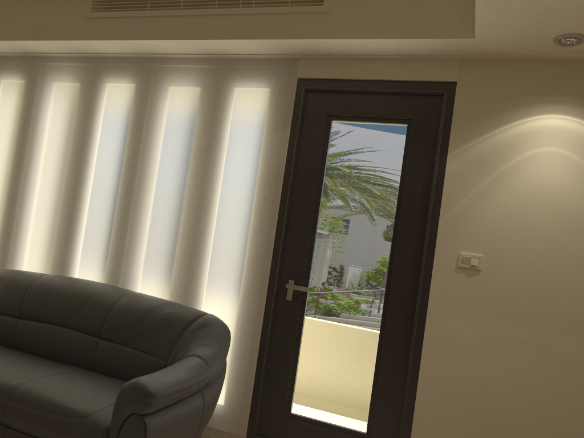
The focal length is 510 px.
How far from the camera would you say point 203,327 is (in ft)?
10.1

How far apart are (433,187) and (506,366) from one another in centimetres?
108

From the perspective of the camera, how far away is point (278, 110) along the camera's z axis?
3.36 m

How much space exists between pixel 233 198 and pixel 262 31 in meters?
1.09

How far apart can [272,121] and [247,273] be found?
40.1 inches

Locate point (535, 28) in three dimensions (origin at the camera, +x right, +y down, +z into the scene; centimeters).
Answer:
(120, -94, 249)

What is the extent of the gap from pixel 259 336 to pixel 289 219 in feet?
2.56

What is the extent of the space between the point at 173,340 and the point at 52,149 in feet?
6.50

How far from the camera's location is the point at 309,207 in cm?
327

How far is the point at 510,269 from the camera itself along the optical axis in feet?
9.23

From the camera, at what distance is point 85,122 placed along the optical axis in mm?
3898

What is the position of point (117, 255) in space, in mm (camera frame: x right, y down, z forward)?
(-1270, 268, 3686)

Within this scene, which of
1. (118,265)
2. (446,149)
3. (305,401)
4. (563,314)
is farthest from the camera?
(118,265)

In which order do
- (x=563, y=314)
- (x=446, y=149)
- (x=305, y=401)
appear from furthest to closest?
(x=305, y=401) → (x=446, y=149) → (x=563, y=314)

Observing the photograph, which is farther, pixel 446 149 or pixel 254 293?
pixel 254 293

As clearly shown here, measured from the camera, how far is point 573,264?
271 cm

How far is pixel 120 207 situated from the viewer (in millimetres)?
3716

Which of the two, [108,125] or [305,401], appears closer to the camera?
[305,401]

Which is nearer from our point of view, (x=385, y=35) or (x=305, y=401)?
(x=385, y=35)

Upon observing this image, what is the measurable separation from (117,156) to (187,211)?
0.74 m

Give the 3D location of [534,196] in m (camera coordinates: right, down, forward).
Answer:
(1.35, -0.12, 2.80)

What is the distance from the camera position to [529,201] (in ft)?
9.22

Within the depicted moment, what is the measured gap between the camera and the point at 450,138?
2.98m
